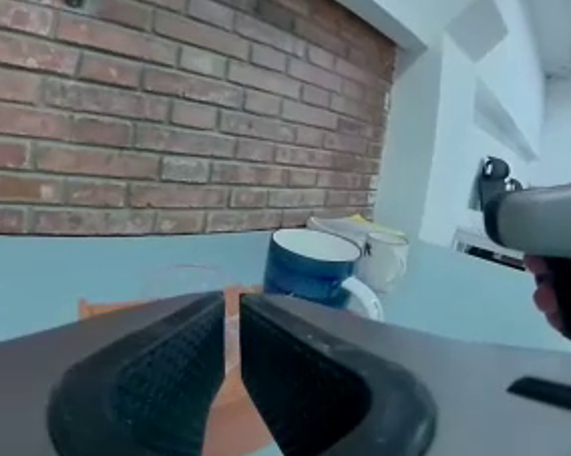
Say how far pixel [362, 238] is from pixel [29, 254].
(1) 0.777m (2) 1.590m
1
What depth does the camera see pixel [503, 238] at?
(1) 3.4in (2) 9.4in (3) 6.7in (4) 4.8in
4
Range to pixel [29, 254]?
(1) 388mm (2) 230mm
1
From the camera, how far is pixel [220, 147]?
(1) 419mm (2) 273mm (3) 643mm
3
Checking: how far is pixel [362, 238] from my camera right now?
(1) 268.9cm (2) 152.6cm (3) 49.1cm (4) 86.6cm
4
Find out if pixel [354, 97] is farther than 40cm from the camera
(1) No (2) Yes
2
